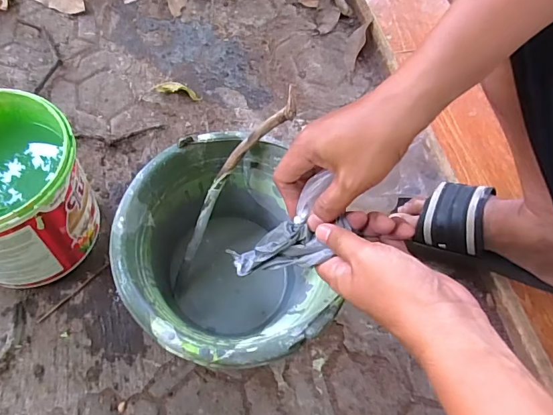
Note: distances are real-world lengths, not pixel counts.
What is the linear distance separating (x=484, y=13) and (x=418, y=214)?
1.193 feet

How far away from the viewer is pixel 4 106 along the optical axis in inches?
18.15

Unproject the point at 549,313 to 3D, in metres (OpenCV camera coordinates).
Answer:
(0.353, 0.135, 0.592)

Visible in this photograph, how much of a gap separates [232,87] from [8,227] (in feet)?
1.488

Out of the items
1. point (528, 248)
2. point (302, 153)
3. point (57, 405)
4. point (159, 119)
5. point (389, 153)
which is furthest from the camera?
point (159, 119)

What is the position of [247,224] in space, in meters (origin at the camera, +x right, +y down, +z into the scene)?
(-0.044, 0.022, 0.599)

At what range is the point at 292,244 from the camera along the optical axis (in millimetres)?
373

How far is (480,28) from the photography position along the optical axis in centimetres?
27.9

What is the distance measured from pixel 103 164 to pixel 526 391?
0.580 m

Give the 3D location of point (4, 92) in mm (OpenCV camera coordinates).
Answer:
(-319, -134, 443)

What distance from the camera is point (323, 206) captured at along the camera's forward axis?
1.142 feet

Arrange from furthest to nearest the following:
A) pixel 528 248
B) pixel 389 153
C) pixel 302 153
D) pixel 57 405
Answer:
1. pixel 528 248
2. pixel 57 405
3. pixel 302 153
4. pixel 389 153

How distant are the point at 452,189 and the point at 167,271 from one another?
41.6 centimetres

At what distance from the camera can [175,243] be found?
0.581 m

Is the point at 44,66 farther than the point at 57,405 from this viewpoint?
Yes

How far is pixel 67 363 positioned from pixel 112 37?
0.571 m

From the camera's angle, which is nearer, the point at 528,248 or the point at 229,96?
the point at 528,248

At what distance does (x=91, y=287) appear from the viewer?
0.543 meters

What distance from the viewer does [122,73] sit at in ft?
2.310

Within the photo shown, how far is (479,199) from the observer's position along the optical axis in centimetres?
57.7

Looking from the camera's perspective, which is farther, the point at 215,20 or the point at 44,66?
the point at 215,20

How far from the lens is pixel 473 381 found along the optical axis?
0.248m

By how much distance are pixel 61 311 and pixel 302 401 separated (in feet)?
1.065
